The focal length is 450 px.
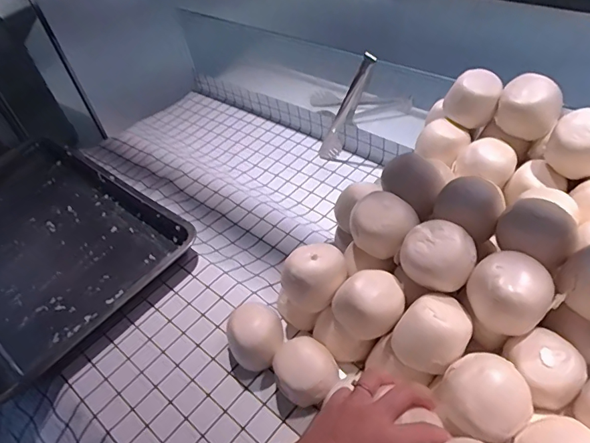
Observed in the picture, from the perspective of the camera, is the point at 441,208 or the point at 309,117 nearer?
the point at 441,208

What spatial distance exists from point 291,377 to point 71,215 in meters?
0.634

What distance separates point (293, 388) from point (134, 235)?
47.5 cm

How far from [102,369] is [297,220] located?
45.1cm

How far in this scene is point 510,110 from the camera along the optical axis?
2.253ft

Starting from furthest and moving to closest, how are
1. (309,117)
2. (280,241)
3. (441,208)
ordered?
(309,117)
(280,241)
(441,208)

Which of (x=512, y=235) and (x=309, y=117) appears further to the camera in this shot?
(x=309, y=117)

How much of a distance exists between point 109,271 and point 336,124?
1.876ft

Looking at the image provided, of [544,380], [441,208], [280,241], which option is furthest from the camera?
[280,241]

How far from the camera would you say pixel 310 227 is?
3.049ft

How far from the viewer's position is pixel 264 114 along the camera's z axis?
1.248m

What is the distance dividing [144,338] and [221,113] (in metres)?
0.733

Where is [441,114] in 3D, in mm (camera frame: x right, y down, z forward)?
(257, -189, 798)

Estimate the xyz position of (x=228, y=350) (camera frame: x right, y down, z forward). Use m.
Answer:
(-0.102, 0.197, 0.695)

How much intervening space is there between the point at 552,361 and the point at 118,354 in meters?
0.615

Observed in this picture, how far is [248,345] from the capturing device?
2.071 feet

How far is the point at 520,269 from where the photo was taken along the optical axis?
1.711ft

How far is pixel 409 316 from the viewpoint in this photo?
0.562m

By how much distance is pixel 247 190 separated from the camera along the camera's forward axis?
104.5 centimetres

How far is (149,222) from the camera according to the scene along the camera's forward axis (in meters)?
0.894

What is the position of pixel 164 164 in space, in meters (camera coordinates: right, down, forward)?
(-0.322, -0.140, 1.122)

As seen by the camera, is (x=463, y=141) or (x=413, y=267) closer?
(x=413, y=267)

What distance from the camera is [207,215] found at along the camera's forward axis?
0.977m
